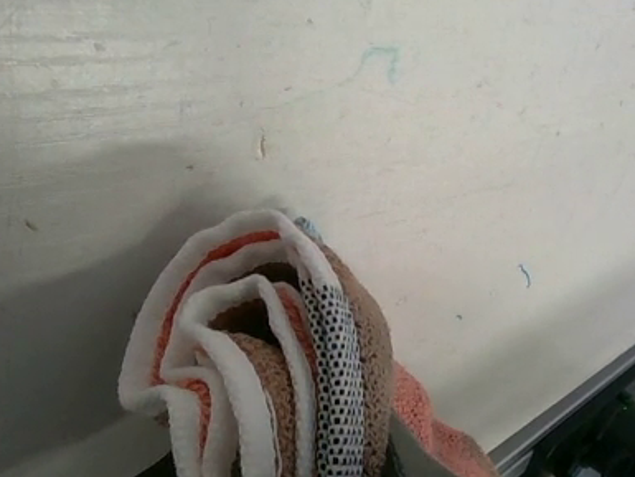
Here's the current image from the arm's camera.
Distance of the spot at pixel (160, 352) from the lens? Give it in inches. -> 4.7 inches
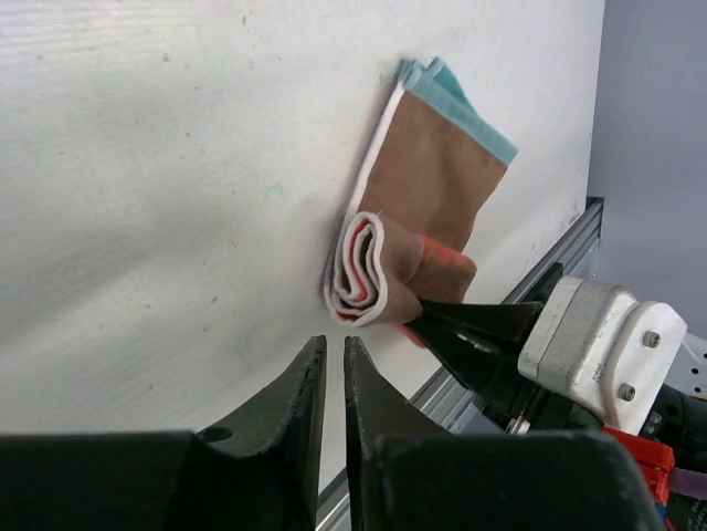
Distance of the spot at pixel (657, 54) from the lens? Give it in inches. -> 22.8 inches
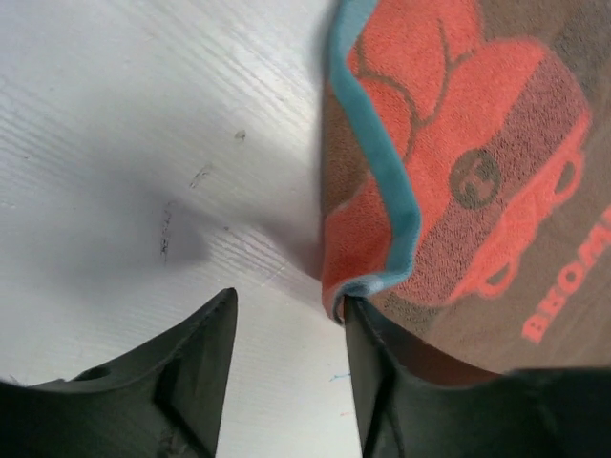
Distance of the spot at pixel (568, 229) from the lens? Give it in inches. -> 10.9 inches
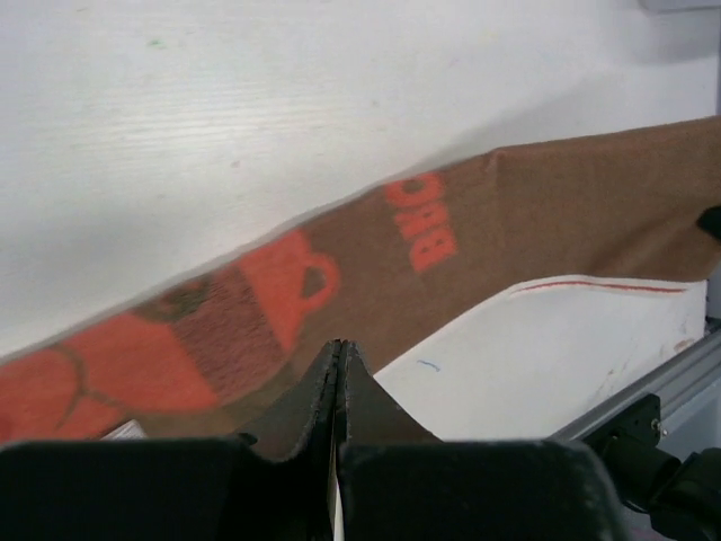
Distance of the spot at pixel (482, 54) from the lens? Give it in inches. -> 12.7 inches
